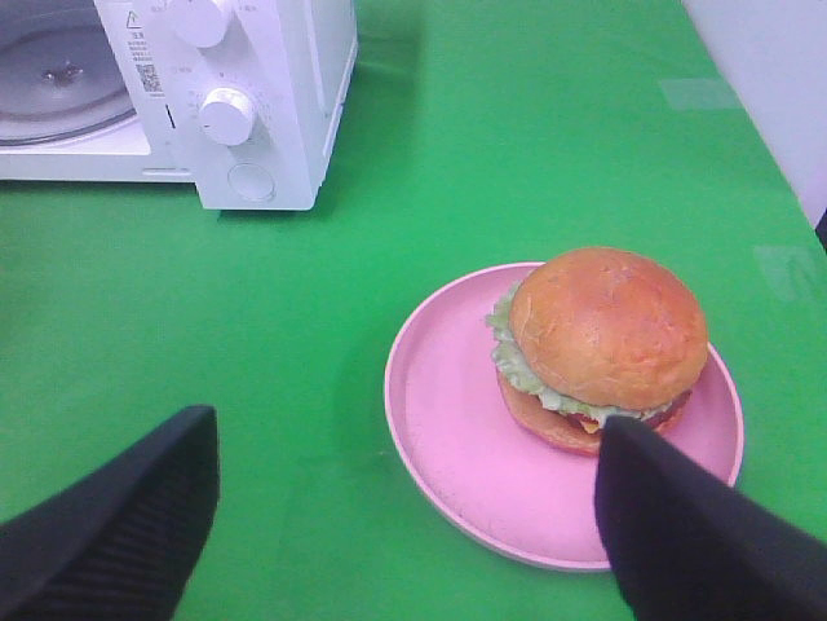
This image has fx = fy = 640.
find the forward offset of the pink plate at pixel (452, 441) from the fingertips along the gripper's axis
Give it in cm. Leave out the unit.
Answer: 22.1
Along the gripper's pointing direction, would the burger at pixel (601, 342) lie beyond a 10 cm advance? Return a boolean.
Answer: True
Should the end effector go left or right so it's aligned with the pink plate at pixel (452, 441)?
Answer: right
